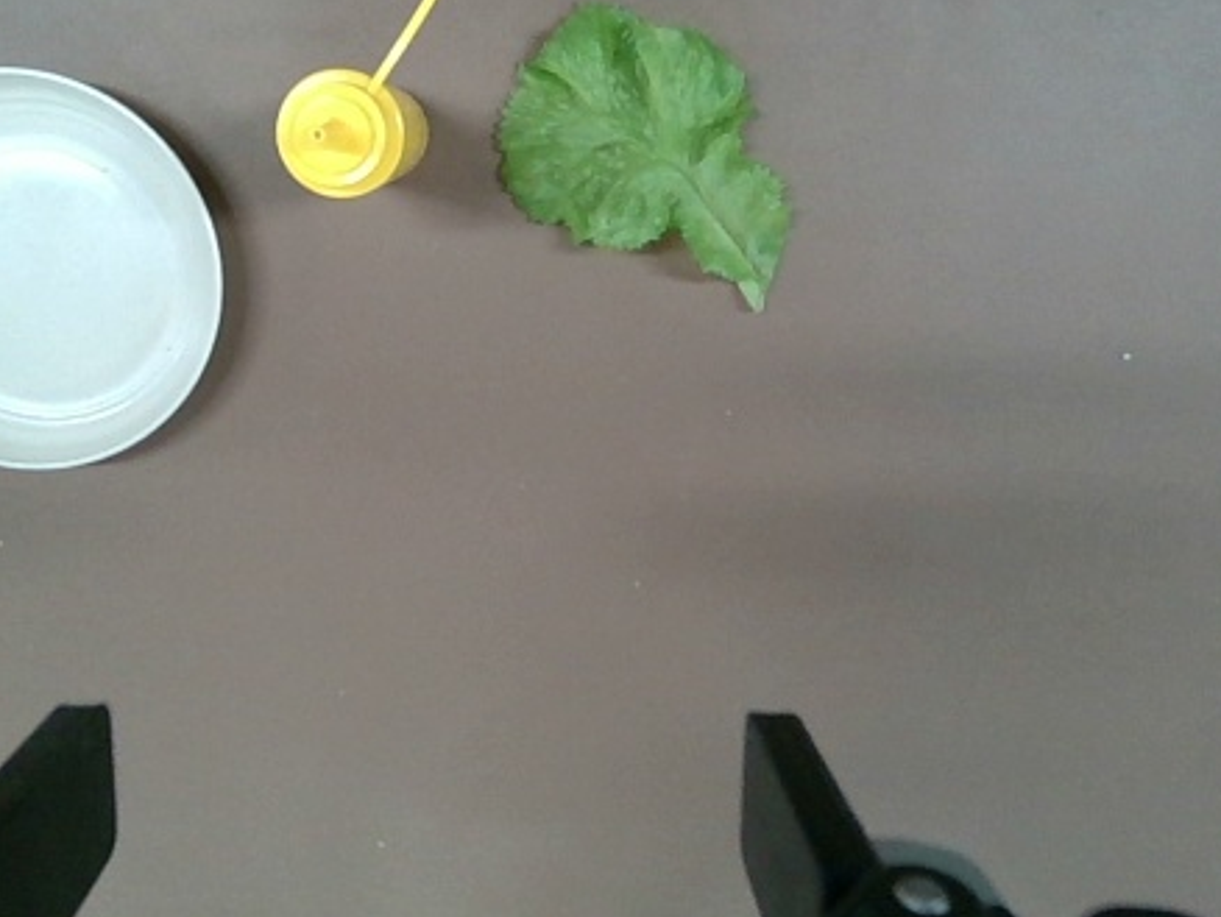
[request] Give me the width of the lettuce leaf at (x=628, y=110), please.
[reply] It's about 5.7 inches across.
[request] How far apart, point to point, are the yellow squeeze bottle at (x=349, y=129) and the lettuce leaf at (x=628, y=110)?
[reply] It comes to 7.1 inches.
[request] Need depth of the yellow squeeze bottle at (x=349, y=129) from the camera.
[reply] Looks like 15.3 inches.
[request] i need the depth for the lettuce leaf at (x=628, y=110)
[reply] I'd estimate 20.6 inches.
